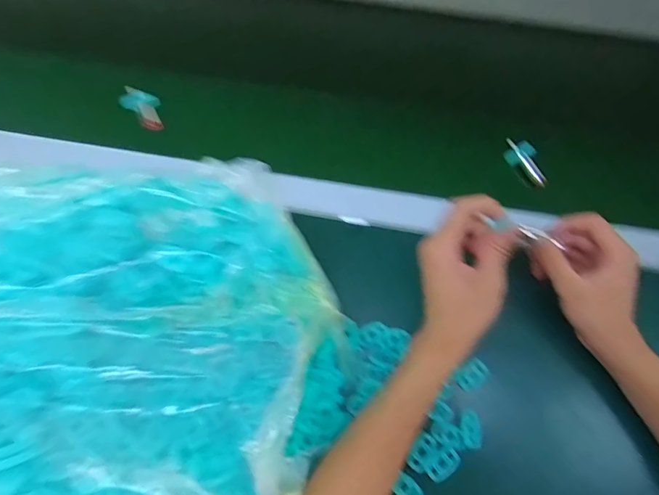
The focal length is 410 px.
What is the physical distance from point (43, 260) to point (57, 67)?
504 mm

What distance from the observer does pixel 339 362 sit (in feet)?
1.328

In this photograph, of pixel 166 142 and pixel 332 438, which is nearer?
pixel 332 438

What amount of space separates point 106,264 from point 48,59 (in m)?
0.518

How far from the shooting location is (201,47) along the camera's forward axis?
722 mm

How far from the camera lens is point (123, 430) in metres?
0.329

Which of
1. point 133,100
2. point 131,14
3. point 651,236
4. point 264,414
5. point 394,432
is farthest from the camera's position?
point 131,14

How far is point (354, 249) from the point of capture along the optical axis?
0.467 meters

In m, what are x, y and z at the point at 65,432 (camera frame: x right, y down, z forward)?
(-0.187, 0.133, 0.315)

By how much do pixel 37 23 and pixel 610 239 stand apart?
84.8 cm

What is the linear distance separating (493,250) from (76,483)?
0.358 m

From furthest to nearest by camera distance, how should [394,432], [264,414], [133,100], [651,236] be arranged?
[133,100], [651,236], [394,432], [264,414]

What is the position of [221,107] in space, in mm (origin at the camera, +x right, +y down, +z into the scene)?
(-188, -248, 752)

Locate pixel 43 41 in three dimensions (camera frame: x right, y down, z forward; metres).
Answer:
(-0.436, -0.316, 0.683)

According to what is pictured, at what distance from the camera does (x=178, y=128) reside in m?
0.756

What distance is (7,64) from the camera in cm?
66.4

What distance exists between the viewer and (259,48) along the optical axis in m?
0.710

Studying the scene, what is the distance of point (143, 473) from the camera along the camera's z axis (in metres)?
0.320

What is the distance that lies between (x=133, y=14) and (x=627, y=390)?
2.807ft

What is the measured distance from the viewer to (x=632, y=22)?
0.739 m

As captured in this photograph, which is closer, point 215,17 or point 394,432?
point 394,432

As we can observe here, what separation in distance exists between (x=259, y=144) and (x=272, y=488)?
23.19 inches

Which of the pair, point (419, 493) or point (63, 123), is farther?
point (63, 123)
